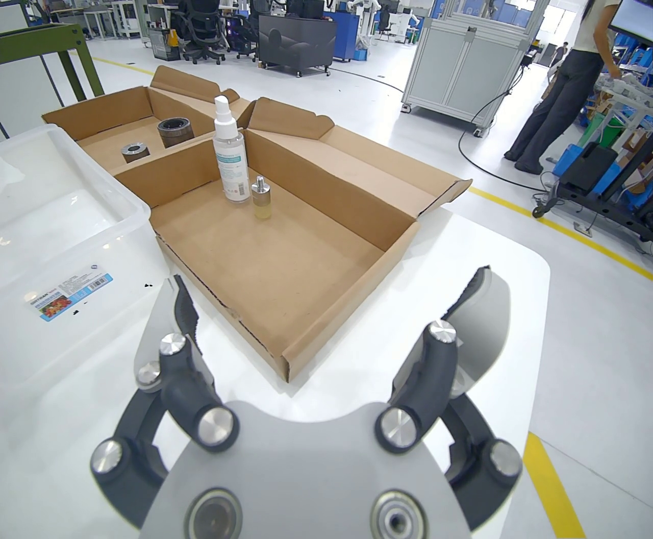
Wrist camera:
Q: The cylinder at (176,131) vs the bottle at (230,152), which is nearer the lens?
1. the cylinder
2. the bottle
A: 2.
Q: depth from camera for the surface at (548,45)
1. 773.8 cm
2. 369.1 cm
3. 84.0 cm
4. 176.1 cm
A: 2.
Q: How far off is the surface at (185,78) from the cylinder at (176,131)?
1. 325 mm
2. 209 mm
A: 1.
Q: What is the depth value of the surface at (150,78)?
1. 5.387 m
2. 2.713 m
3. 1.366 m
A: 2.
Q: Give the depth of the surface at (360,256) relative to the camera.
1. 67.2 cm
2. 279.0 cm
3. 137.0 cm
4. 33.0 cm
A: 4.
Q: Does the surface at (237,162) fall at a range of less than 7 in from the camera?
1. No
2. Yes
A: 1.
